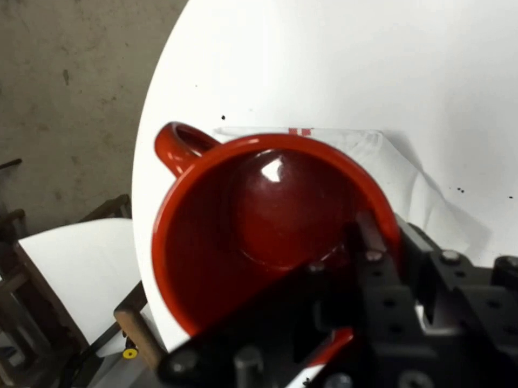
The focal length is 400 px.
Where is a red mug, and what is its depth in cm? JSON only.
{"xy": [269, 192], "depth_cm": 20.5}
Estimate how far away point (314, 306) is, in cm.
11.1
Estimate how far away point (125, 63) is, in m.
1.321
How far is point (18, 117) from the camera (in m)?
1.521
